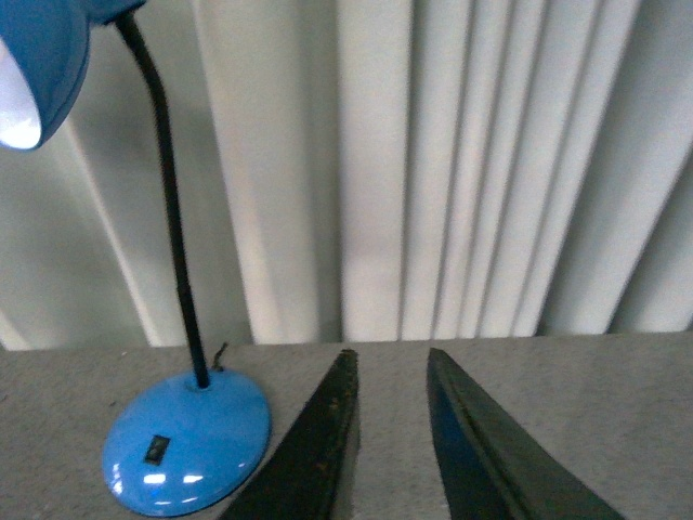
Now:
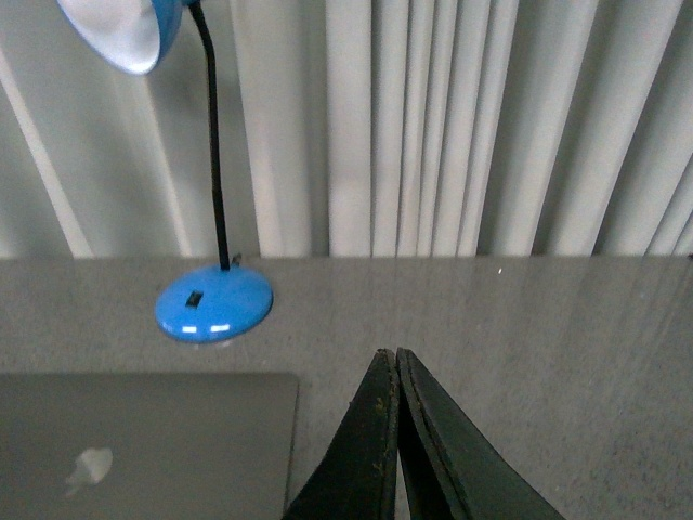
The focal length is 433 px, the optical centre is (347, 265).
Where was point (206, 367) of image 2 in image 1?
out of view
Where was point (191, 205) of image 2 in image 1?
[154, 285]
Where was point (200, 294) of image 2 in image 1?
[166, 439]
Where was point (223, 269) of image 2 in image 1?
[200, 385]
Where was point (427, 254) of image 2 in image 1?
[472, 335]
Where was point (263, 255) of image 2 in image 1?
[257, 341]
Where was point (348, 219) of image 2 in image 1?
[368, 298]
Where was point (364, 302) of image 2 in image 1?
[398, 428]
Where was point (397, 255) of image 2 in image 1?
[434, 337]
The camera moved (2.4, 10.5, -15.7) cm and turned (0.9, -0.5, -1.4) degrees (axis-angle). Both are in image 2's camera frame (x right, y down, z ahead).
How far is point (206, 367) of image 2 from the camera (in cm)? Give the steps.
Same point in image 1: out of view, so can't triangulate
Depth ≈ 44.2 cm
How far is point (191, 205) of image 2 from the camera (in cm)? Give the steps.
Same point in image 1: (154, 285)
Lens distortion: small
Corrected for the turn = (154, 285) rotated by (-0.9, 0.5, 1.4) degrees = (158, 287)
Parallax in y = 287 − 205 = 82 px
Pixels from centre = 287 − 265 = 22 px
Depth = (focal length × move down − pixels from centre × move ahead) / parallax = (433 × 10.5 − 22 × (-15.7)) / 82 = (4546.5 − (-345.4)) / 82 = 4891.9 / 82 = 59.7 cm
